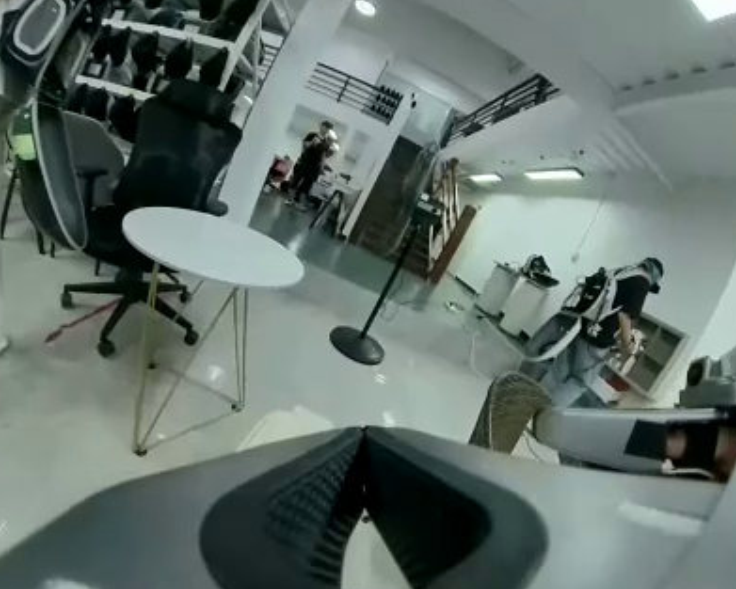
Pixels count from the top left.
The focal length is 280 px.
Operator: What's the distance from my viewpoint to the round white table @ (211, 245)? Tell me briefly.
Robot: 641 millimeters from the camera.
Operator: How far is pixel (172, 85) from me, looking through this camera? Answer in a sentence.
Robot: The depth is 957 millimeters.
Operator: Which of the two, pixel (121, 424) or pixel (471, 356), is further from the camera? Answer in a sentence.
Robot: It would be pixel (471, 356).
